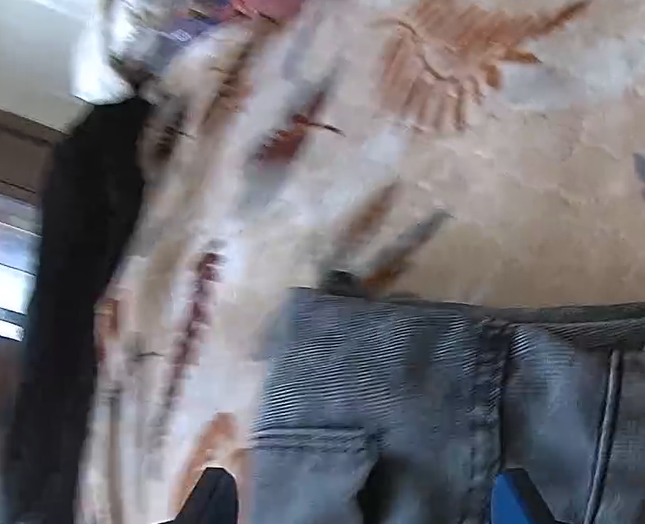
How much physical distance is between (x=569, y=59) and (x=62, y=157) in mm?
713

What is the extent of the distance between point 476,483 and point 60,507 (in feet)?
2.128

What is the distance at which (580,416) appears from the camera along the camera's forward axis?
0.116 m

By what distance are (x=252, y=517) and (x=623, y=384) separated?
0.158 metres

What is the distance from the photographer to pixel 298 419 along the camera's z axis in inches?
7.41

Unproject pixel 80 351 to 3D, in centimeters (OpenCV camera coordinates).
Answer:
(-33.7, 11.3, 63.7)

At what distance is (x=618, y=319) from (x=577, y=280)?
28 mm

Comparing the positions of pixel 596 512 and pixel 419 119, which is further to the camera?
pixel 419 119

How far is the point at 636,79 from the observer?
0.585 feet

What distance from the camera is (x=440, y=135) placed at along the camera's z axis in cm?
26.6

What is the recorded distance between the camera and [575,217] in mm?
184

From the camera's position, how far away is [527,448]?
0.125 meters

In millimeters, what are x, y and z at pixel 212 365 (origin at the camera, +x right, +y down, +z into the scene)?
(-85, 78, 379)

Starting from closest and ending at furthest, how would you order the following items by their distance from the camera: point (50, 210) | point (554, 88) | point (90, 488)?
1. point (554, 88)
2. point (90, 488)
3. point (50, 210)

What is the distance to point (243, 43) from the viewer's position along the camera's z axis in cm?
61.9

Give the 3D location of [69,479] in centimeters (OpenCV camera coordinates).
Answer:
(-35.1, 27.9, 58.1)

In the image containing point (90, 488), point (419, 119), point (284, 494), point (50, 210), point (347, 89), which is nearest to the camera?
point (284, 494)

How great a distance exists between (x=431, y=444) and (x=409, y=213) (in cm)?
14.6

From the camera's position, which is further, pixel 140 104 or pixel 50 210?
pixel 140 104

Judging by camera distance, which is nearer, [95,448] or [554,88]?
[554,88]

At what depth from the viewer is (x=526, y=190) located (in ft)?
0.682

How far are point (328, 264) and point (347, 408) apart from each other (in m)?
0.143

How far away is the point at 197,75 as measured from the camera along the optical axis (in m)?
0.663
